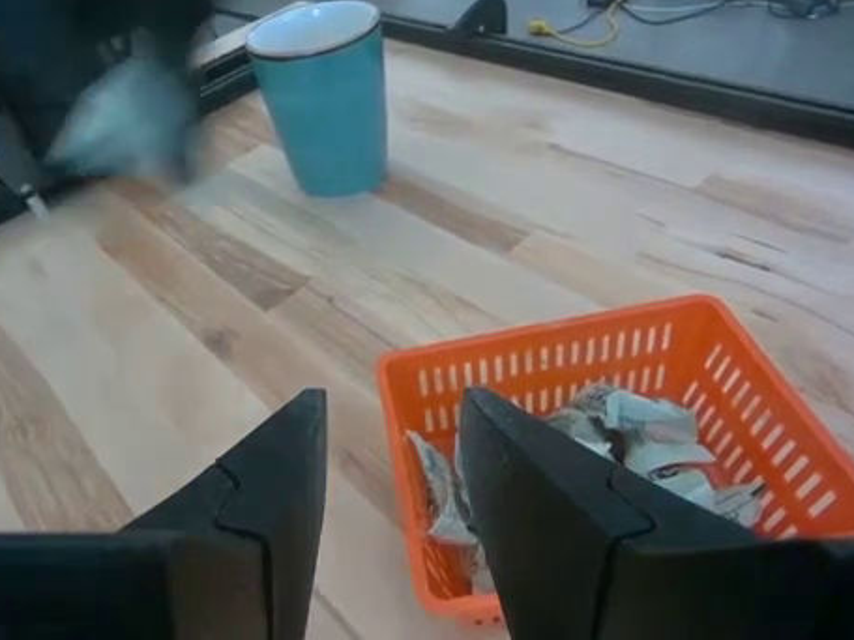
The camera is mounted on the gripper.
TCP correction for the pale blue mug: Left 2.2 centimeters, then up 4.5 centimeters.
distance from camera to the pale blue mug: 41.4 centimeters.
